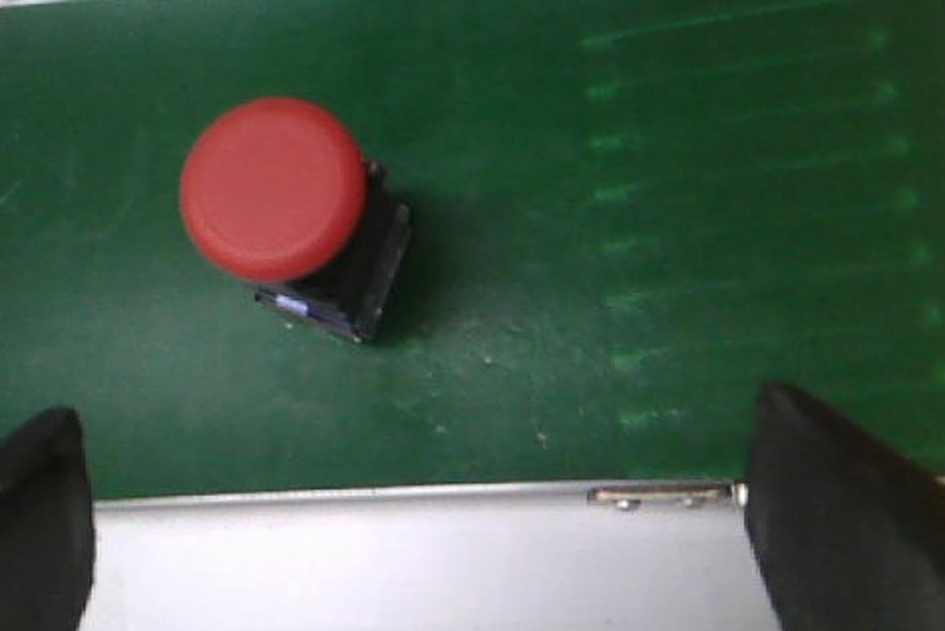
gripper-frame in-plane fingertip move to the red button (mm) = left by 30 and up by 8
